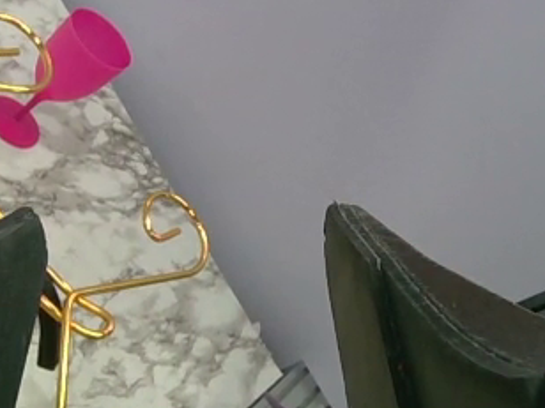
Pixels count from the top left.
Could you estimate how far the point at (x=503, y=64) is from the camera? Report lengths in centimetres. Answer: 81.2 cm.
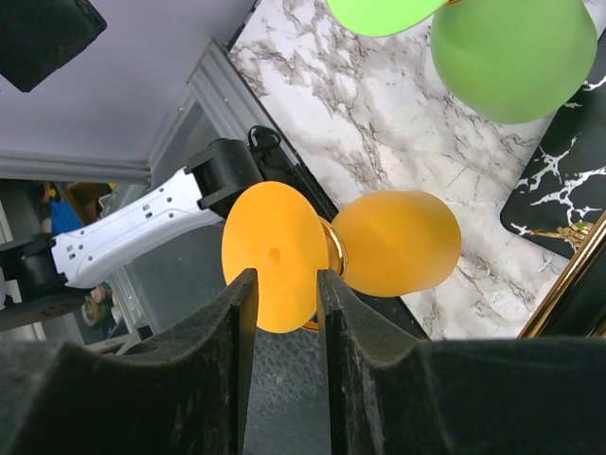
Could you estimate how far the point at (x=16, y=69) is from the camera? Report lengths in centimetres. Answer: 17.2 cm.
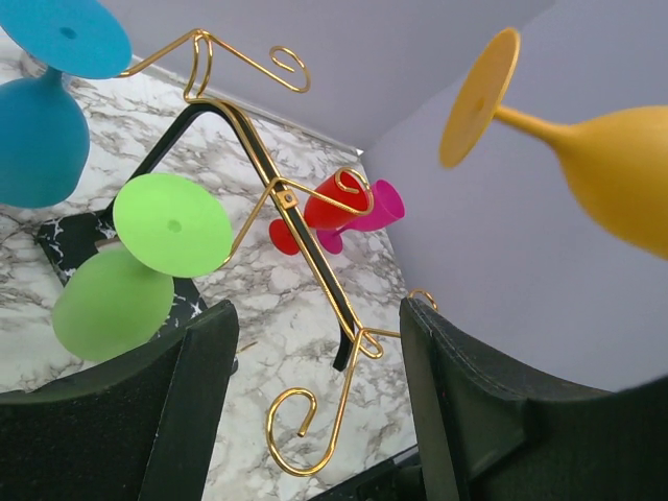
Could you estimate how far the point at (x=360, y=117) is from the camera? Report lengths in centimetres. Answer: 102.9 cm.
